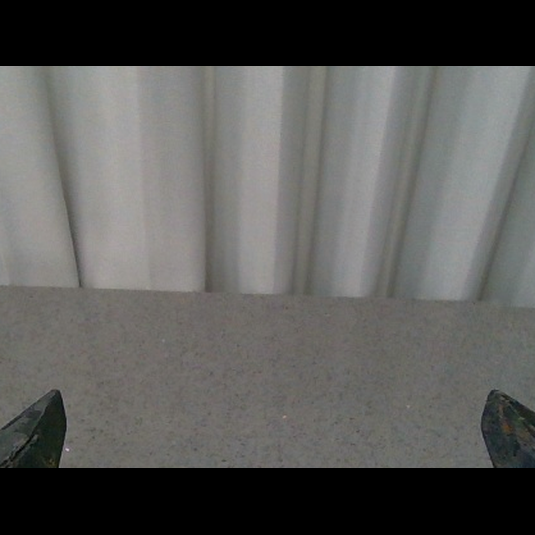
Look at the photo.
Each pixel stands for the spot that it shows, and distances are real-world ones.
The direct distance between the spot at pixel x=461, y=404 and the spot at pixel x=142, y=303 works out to 39.4 cm.
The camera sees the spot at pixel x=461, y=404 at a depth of 52.8 cm.
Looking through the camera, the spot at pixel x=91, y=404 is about 49.4 cm away.
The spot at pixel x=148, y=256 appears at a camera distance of 67.5 cm.
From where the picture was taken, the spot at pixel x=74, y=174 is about 62.9 cm away.
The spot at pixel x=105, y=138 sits 59.7 cm from the camera.
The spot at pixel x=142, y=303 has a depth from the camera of 65.8 cm.
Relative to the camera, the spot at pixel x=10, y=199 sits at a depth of 61.0 cm.
